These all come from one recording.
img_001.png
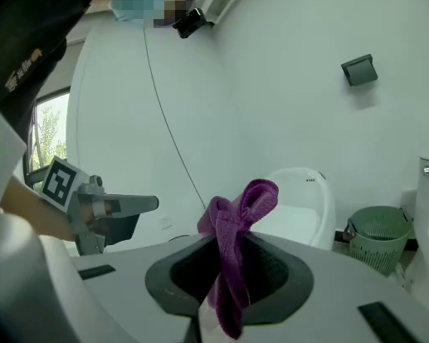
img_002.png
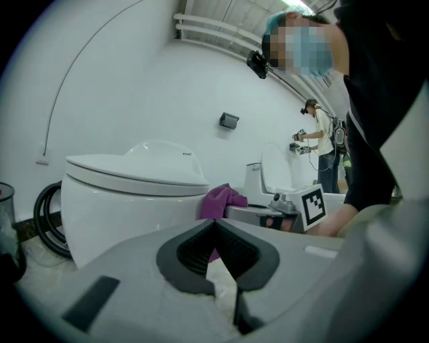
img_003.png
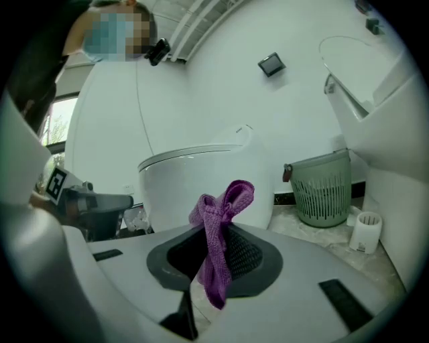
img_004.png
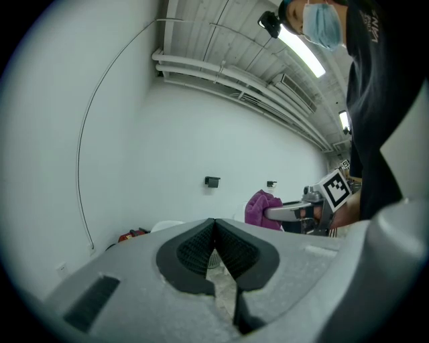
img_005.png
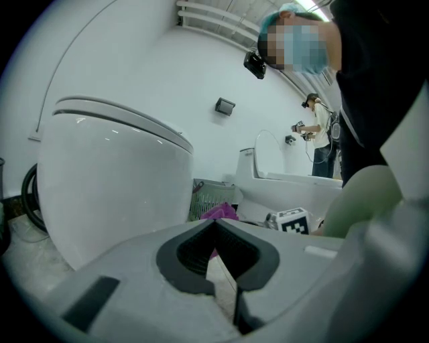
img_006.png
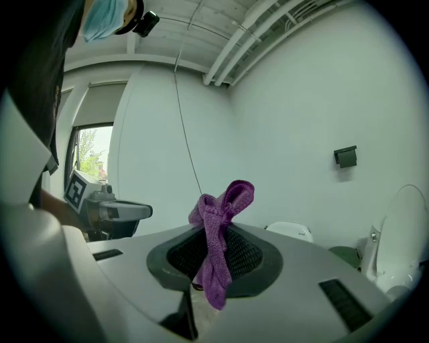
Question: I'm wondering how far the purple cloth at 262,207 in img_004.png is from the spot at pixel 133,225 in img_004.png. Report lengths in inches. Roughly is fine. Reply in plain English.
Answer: roughly 59 in

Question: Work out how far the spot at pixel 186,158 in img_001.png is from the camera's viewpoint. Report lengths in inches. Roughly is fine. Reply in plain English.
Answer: 41 in or so.

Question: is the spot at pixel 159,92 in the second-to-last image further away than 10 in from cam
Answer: Yes.

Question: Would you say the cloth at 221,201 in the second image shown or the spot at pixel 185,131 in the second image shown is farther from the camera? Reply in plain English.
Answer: I think the spot at pixel 185,131 in the second image shown.

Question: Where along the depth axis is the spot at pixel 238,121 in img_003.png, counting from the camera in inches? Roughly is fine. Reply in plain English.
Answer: It's about 36 in away.

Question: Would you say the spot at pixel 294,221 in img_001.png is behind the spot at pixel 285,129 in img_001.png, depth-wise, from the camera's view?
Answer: No.

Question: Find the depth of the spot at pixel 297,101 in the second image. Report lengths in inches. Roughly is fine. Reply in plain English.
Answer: The depth is 62 in.

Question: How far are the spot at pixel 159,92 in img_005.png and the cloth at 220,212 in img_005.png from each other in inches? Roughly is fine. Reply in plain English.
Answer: Roughly 45 in.

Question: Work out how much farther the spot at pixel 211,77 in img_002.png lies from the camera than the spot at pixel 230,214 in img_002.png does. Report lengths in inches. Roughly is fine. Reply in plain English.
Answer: by 34 in

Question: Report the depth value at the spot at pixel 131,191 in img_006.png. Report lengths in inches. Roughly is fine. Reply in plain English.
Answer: 28 in, roughly.

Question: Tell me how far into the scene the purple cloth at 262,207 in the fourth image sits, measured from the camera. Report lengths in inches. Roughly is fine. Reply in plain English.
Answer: Depth: 9 in.

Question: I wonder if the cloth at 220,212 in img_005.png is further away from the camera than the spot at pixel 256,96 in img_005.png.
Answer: No.

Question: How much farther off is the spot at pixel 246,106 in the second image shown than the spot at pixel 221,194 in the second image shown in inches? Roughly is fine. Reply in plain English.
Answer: Roughly 37 in farther from the camera.

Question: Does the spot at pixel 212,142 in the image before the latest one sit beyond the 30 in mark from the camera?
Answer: Yes.

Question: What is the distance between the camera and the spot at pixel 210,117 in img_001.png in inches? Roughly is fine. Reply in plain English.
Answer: Somewhere near 45 in.

